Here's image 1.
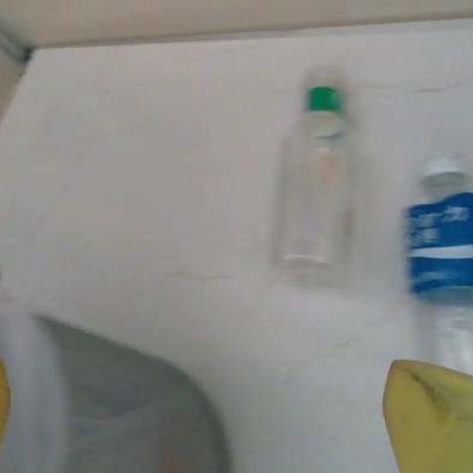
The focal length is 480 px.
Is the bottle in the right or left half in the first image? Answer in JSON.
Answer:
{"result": "right"}
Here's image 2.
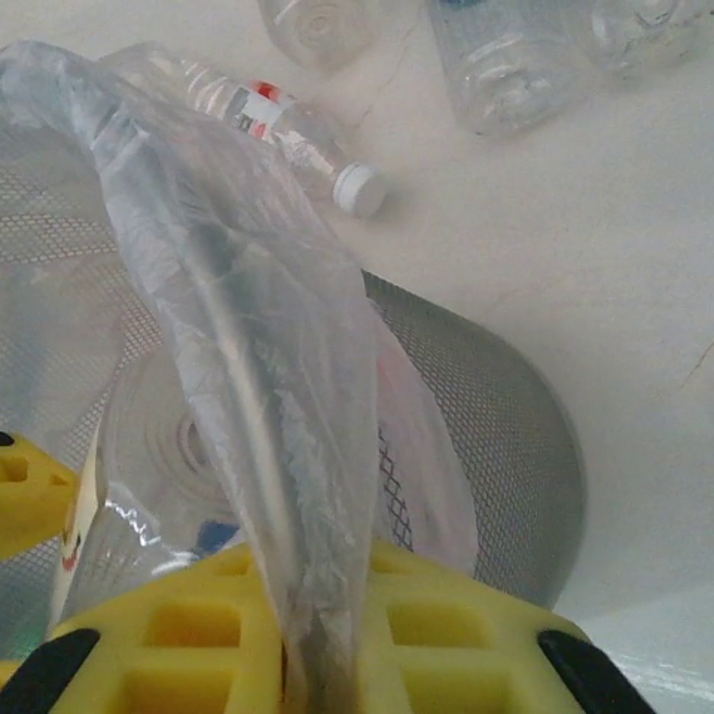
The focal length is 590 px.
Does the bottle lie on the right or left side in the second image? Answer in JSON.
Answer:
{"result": "right"}
